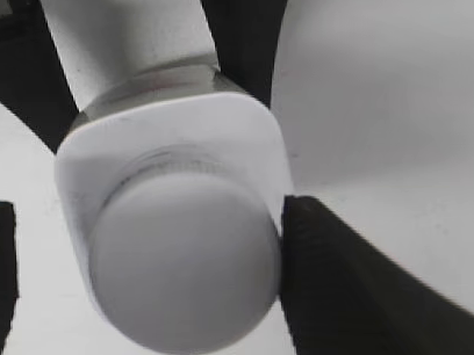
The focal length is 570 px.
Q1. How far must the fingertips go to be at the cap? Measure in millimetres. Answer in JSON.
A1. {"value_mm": 14}

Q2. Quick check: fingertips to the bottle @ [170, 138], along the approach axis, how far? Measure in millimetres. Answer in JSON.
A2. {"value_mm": 19}

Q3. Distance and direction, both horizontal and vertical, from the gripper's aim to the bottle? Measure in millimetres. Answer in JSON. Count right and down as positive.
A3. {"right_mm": 5, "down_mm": -15}

